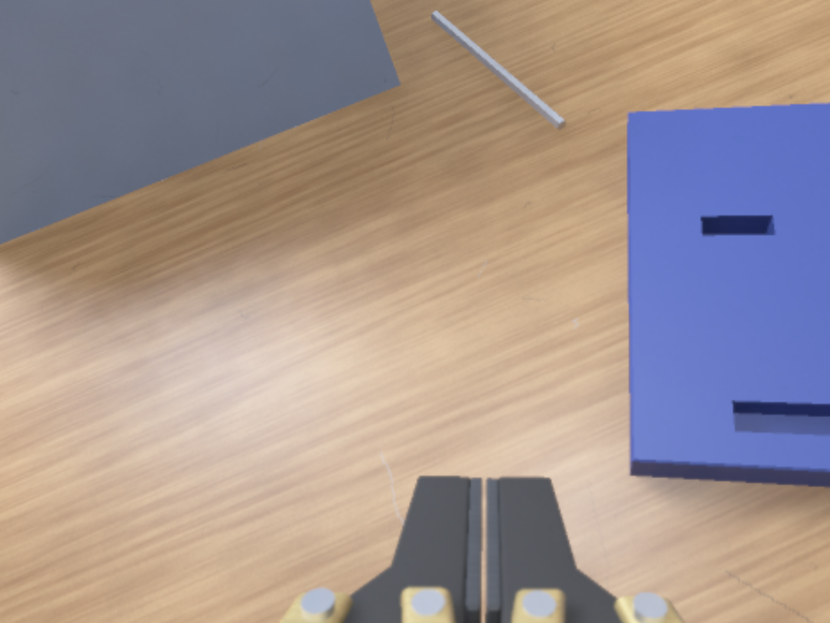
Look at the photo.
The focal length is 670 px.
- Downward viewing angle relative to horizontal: 59 degrees
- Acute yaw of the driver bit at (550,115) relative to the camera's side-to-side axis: 57 degrees
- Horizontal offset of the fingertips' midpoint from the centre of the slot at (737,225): 10.2 cm
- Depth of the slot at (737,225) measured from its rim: 0.9 cm
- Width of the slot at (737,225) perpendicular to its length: 0.6 cm
